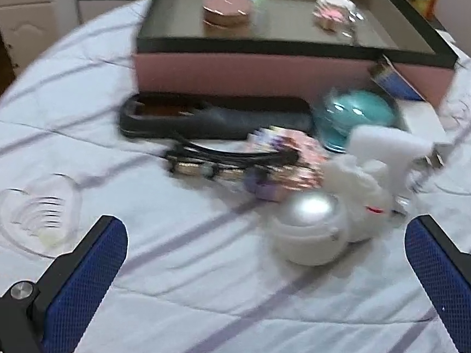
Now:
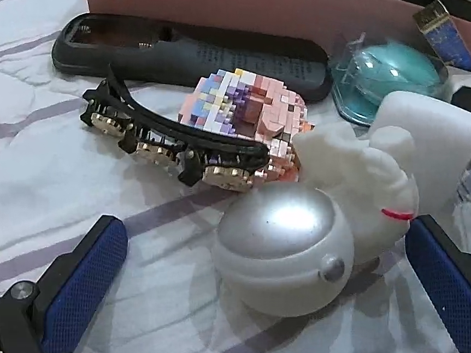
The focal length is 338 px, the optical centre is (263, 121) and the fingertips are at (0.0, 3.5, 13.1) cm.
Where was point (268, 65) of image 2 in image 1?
[272, 120]
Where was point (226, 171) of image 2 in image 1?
[274, 185]
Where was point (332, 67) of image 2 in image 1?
[315, 115]
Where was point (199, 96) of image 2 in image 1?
[251, 146]
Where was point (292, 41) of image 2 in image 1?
[284, 99]
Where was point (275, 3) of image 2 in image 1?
[271, 75]
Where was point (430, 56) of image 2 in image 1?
[384, 96]
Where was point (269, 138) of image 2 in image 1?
[300, 166]
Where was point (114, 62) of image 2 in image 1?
[175, 128]
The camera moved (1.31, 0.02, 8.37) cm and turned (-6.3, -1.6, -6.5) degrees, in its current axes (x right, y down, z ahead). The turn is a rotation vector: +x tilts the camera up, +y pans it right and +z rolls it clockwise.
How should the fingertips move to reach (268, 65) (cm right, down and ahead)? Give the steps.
Match in image 1: (272, 120)
Lens distortion: small
With the camera's turn undone = (272, 120) rotated by (6.3, 1.6, 6.5) degrees = (284, 84)
Disparity in y = 84 − 65 = 19 px
Pixels from centre = 84 − 121 = -37 px
Depth = (focal length × move down − pixels from centre × move ahead) / disparity = (338 × 0.02 − (-37) × 8.37) / 19 = (6.76 − (-309.69)) / 19 = 316.45 / 19 = 16.7 cm
Right of the camera = (x − centre x) × depth / focal length = (268 − 263) × 16.7 / 338 = 0.2 cm
Down from the camera = (y − centre y) × depth / focal length = (65 − 121) × 16.7 / 338 = -2.8 cm
From the fingertips = (right, down, depth) − fingertips = (0.2, -2.8, 16.7) − (0.0, 3.5, 13.1) = (0.2, -6.3, 3.6) cm
Between the fingers? no
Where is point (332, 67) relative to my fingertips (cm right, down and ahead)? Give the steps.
Match in image 1: (315, 115)
Lens distortion: small
With the camera's turn undone = (315, 115) rotated by (6.3, 1.6, 6.5) degrees = (328, 84)
Disparity in y = 84 − 67 = 17 px
Pixels from centre = 84 − 121 = -37 px
Depth = (focal length × move down − pixels from centre × move ahead) / disparity = (338 × 0.02 − (-37) × 8.37) / 17 = (6.76 − (-309.69)) / 17 = 316.45 / 17 = 18.6 cm
Right of the camera = (x − centre x) × depth / focal length = (332 − 263) × 18.6 / 338 = 3.8 cm
Down from the camera = (y − centre y) × depth / focal length = (67 − 121) × 18.6 / 338 = -3.0 cm
From the fingertips = (right, down, depth) − fingertips = (3.8, -3.0, 18.6) − (0.0, 3.5, 13.1) = (3.8, -6.5, 5.5) cm
Between the fingers? no
